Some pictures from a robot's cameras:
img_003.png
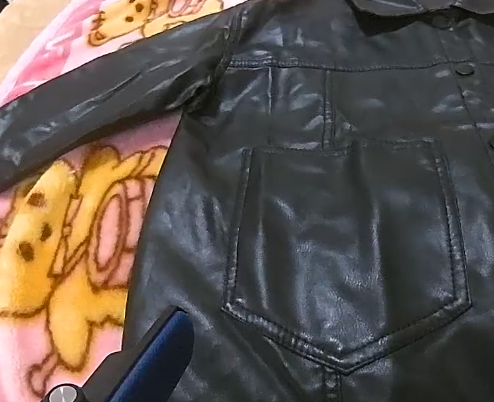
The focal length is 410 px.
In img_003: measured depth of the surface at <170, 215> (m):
0.256
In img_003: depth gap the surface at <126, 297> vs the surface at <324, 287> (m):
0.039
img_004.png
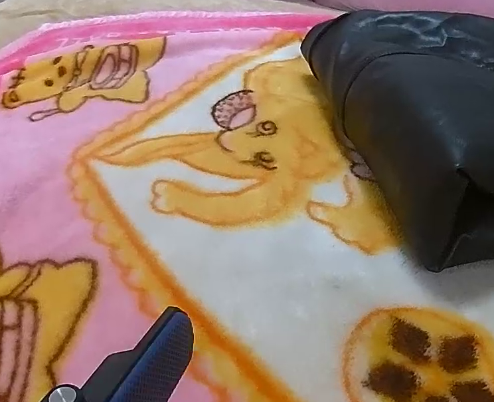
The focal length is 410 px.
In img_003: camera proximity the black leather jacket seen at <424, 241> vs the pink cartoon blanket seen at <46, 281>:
black leather jacket
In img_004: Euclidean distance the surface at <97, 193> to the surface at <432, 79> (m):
0.257
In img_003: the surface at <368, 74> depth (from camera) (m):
0.336
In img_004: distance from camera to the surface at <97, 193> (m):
0.304
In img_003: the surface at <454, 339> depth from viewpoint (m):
0.171
